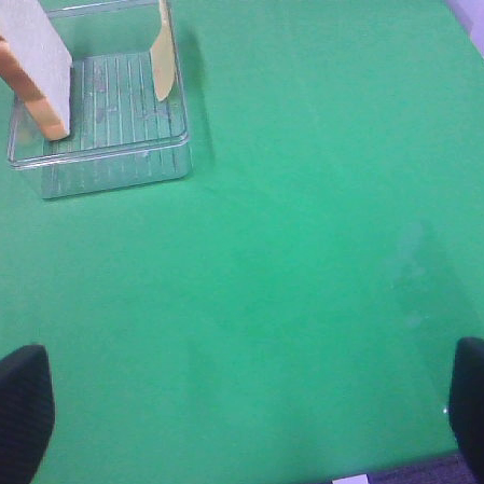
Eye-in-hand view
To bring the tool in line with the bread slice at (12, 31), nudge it left.
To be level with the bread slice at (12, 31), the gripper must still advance 321mm.
